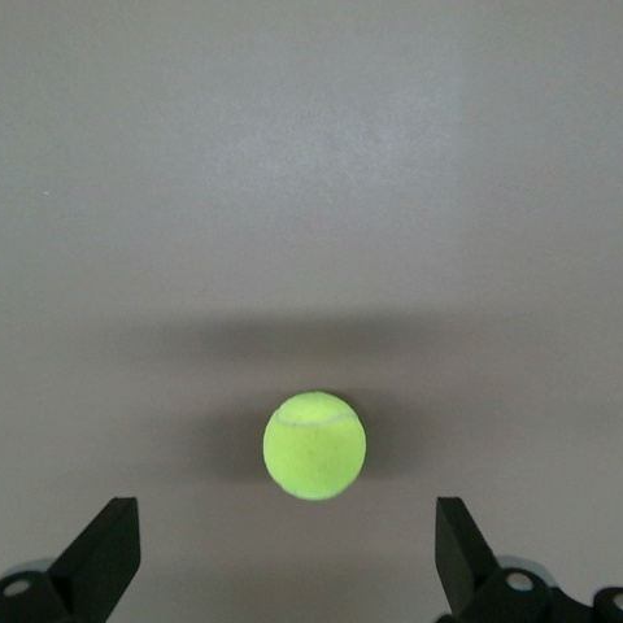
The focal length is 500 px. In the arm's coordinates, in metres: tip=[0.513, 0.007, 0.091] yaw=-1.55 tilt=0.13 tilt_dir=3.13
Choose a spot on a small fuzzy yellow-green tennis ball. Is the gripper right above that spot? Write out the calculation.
Small fuzzy yellow-green tennis ball: at (314, 435)
Where the gripper would land: (302, 383)
Offset right in the image ≈ 0.007 m
Offset up in the image ≈ -0.013 m
Image right, in the arm's axes = (cos(yaw), sin(yaw)) = (cos(-1.55), sin(-1.55)) = (0.021, -1.000)
Image up, in the arm's axes = (-sin(yaw), cos(yaw)) = (1.000, 0.021)
Move = offset right × image right + offset up × image up = 0.007 × (0.021, -1.000) + (-0.013) × (1.000, 0.021) = (-0.013, -0.007) m
Goal = tip + move = (0.513, 0.007) + (-0.013, -0.007) = (0.500, 0.000) m
Distance to move = √((-0.013)² + (-0.007)²) = 0.015 m
Lined up (within 0.02 m)? 0.015 < 0.02, so yes
